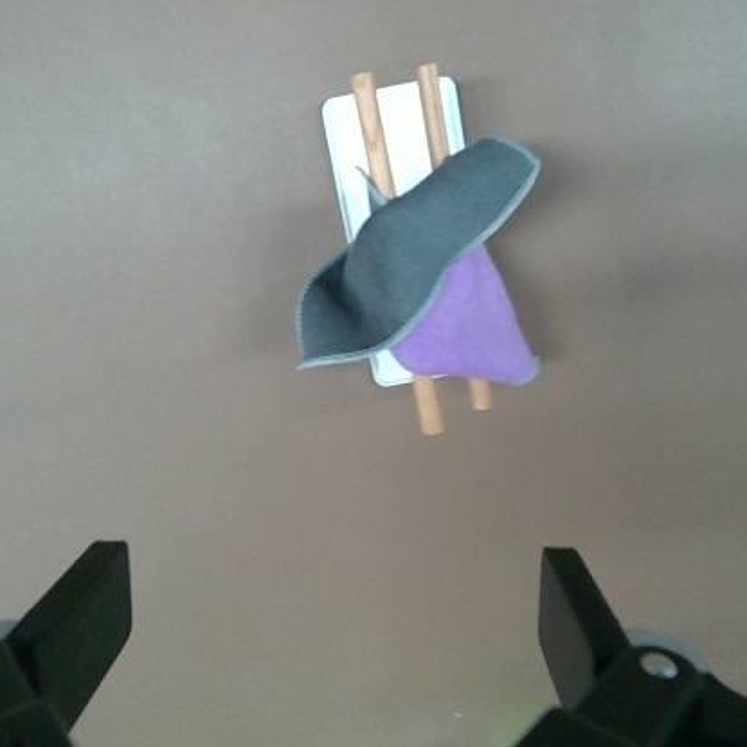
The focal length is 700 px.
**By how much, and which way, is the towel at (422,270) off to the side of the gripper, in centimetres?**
3.5 cm right, roughly.

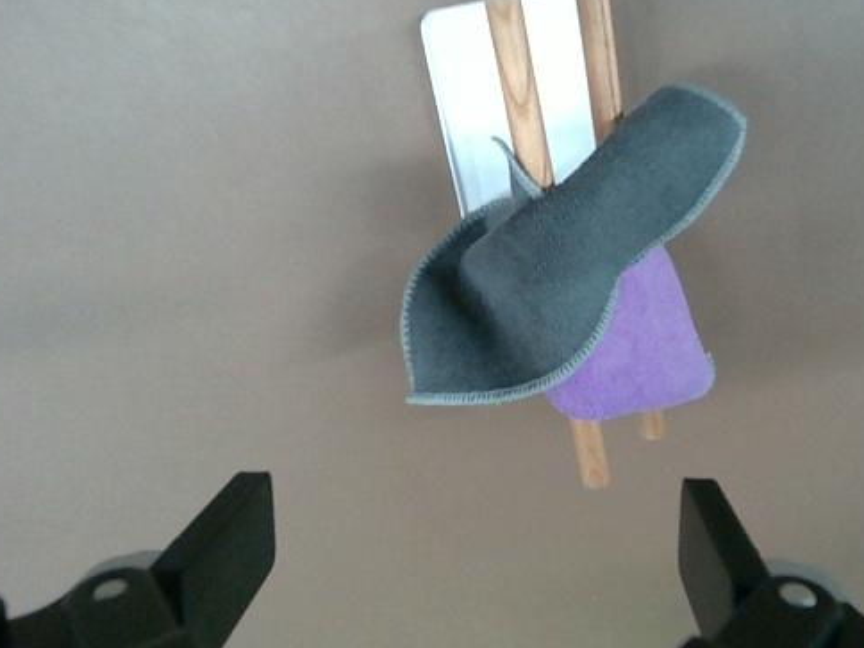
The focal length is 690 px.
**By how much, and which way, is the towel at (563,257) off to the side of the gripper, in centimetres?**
2.7 cm right, roughly.

